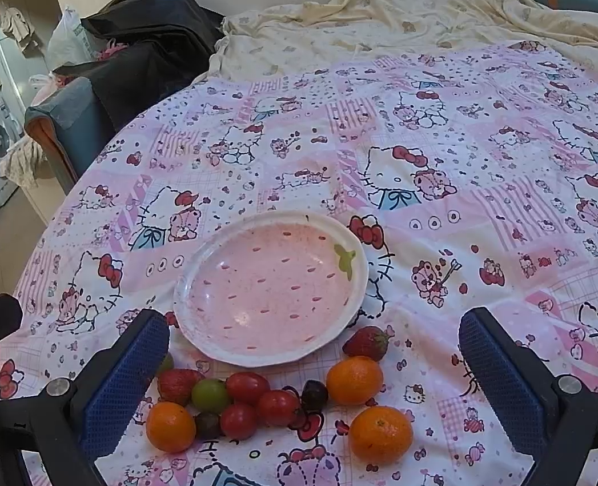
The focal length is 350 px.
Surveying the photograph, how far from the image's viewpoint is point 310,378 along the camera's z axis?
286mm

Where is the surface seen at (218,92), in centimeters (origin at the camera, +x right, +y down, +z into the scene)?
(-20.4, -36.8, 80.1)

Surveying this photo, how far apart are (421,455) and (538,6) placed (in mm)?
1299

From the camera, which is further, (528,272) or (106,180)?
(106,180)

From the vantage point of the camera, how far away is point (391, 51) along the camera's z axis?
873mm

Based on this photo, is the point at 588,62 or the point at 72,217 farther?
the point at 588,62

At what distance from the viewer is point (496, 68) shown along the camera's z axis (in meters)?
0.64

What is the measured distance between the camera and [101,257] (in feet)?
1.36

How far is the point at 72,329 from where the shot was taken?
1.118 ft

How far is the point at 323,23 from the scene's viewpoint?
1.22m

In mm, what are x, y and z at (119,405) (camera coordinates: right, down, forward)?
(-49, 45, 79)

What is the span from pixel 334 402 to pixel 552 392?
22.3cm

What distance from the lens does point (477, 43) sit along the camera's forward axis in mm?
784

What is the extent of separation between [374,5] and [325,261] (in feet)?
4.05

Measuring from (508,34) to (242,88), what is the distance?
815mm

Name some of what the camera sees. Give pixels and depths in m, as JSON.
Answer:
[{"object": "pink strawberry-pattern plate", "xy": [192, 287], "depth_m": 0.368}]

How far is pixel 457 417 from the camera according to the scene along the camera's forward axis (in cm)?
21.8

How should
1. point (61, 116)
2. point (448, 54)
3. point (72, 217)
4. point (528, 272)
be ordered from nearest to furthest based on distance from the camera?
point (528, 272) → point (72, 217) → point (61, 116) → point (448, 54)
